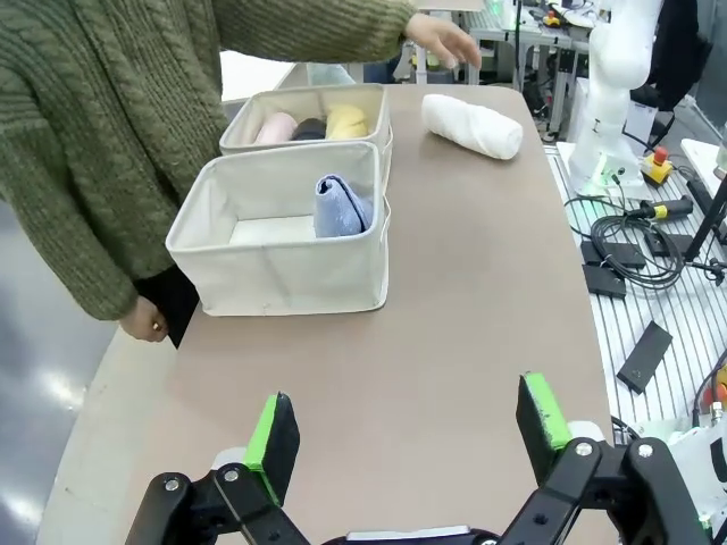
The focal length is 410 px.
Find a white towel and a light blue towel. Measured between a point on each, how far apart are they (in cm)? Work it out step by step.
White towel: pixel (481, 130), depth ≈ 75.0 cm
Light blue towel: pixel (344, 215), depth ≈ 49.1 cm
Gap in the image plane ≈ 33.3 cm
Depth gap = 75.0 - 49.1 = 25.9 cm
Straight-line distance = sqrt(gap in the image plane^2 + depth gap^2) = sqrt(33.3^2 + 25.9^2) = 42.2 cm
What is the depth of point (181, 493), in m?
0.09
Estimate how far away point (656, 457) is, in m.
0.08
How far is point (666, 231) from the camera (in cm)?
79.9
